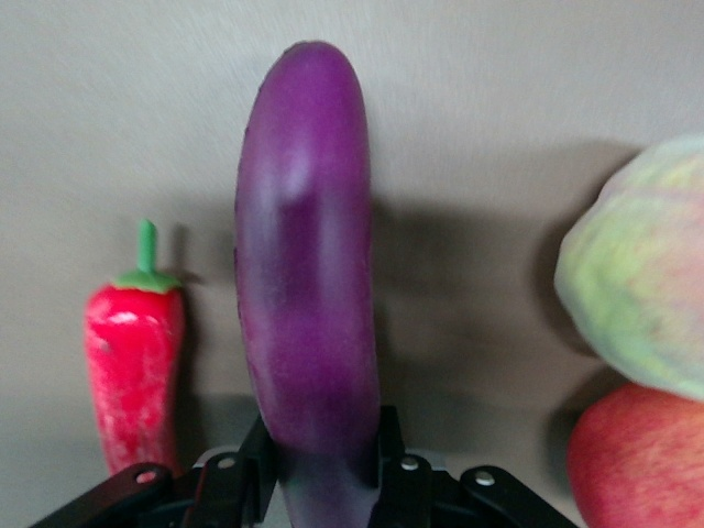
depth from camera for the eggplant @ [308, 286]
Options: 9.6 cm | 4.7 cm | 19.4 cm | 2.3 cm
9.6 cm
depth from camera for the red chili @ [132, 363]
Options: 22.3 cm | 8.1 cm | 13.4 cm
13.4 cm
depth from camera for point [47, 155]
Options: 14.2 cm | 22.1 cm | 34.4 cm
14.2 cm
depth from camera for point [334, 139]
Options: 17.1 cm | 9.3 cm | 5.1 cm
9.3 cm
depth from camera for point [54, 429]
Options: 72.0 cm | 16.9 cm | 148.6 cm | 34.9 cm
16.9 cm
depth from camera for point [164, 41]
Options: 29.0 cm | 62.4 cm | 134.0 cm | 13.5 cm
13.5 cm
